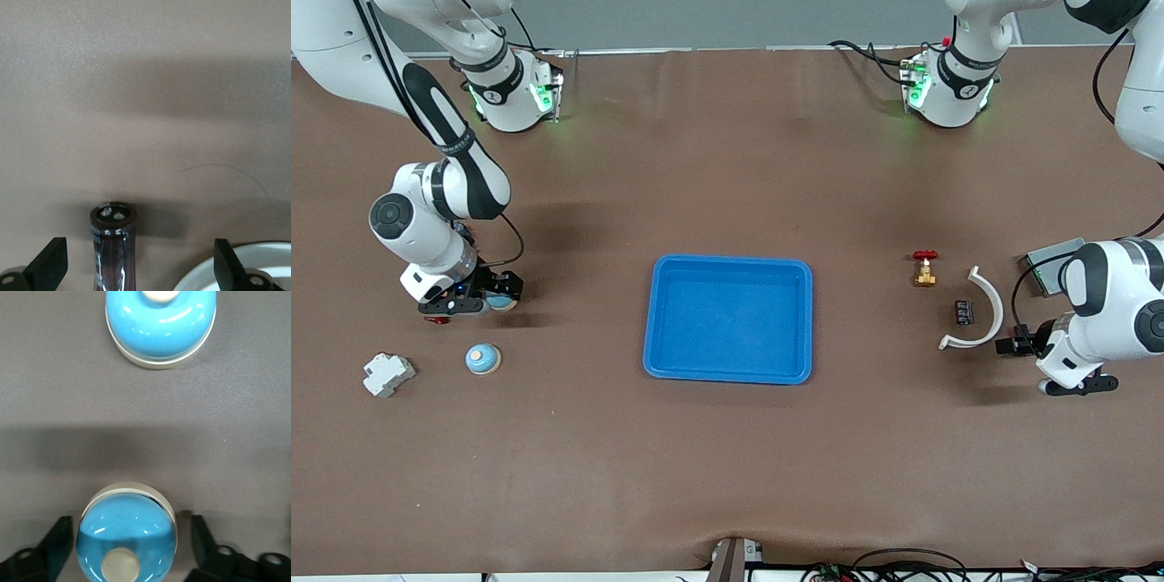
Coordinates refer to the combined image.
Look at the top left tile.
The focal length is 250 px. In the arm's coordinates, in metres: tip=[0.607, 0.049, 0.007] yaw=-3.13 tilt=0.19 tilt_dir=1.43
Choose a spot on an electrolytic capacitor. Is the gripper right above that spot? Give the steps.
Electrolytic capacitor: at (113, 253)
Going straight down, the gripper lands at: (142, 238)
Offset right in the image ≈ -0.015 m
Offset up in the image ≈ 0.010 m, after correcting for the viewing angle (in raw pixels, the point is below the landing spot)
Image right, in the arm's axes = (cos(yaw), sin(yaw)) = (cos(-3.13), sin(-3.13)) = (-1.000, -0.012)
Image up, in the arm's axes = (-sin(yaw), cos(yaw)) = (0.012, -1.000)
Move = offset right · image right + offset up · image up = -0.015 · (-1.000, -0.012) + 0.010 · (0.012, -1.000) = (0.015, -0.010) m
New position = tip + move = (0.607, 0.049) + (0.015, -0.010) = (0.622, 0.039) m
Distance to move = √(0.015² + (-0.010)²) = 0.018 m
Lined up (within 0.02 m)? 0.018 < 0.02, so yes
